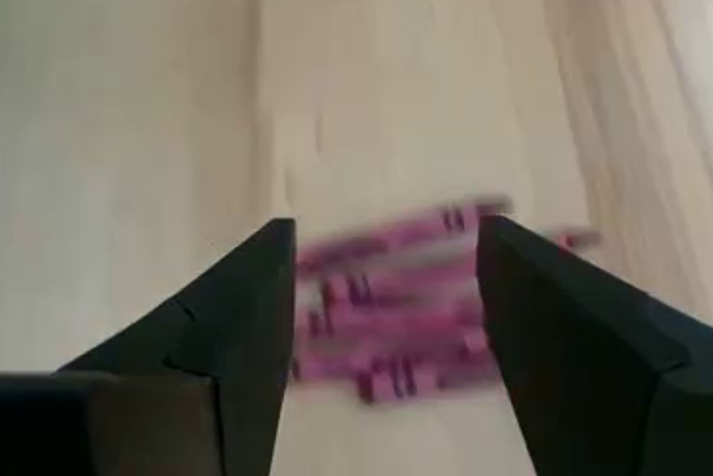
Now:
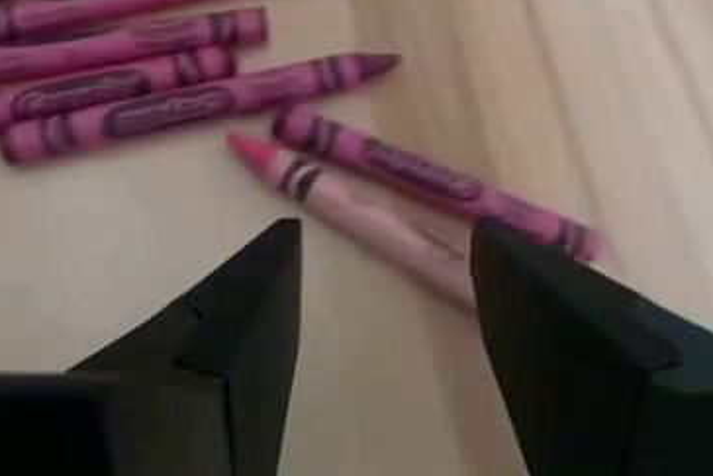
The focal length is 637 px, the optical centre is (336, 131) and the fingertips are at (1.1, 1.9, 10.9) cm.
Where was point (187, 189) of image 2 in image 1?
[484, 429]
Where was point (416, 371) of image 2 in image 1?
out of view
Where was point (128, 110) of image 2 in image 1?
[452, 368]
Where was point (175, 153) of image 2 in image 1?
[476, 403]
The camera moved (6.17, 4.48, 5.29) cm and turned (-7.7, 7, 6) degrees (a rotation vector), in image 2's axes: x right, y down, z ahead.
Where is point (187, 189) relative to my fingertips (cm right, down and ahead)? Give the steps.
Match in image 1: (484, 429)
Lens distortion: small
With the camera's turn undone = (484, 429) rotated by (7.7, -7, -6) degrees = (422, 313)
Disparity in x = 422 - 187 = 235 px
Pixels from centre = 422 - 336 = 86 px
Depth = (focal length * move right - pixels from centre * move ahead) / disparity = (637 * 6.17 - 86 * 5.29) / 235 = (3930.29 - 454.94) / 235 = 3475.35 / 235 = 14.8 cm
Right of the camera = (x - centre x) * depth / focal length = (187 - 336) * 14.8 / 637 = -3.5 cm
Down from the camera = (y - centre y) * depth / focal length = (189 - 131) * 14.8 / 637 = 1.3 cm
From the fingertips = (right, down, depth) - fingertips = (-3.5, 1.3, 14.8) - (1.1, 1.9, 10.9) = (-4.6, -0.6, 3.9) cm
If I closed now, would that point be between the fingertips? no
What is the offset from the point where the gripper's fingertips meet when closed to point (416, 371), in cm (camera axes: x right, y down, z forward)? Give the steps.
Match in image 1: out of view, so can't triangulate
Depth ~ 13.4 cm
Right of the camera = (x - centre x) * depth / focal length = (416 - 336) * 13.4 / 637 = 1.7 cm
Down from the camera = (y - centre y) * depth / focal length = (371 - 131) * 13.4 / 637 = 5.0 cm
From the fingertips = (right, down, depth) - fingertips = (1.7, 5.0, 13.4) - (1.1, 1.9, 10.9) = (0.6, 3.1, 2.5) cm
If I closed now, would that point be between the fingertips? no
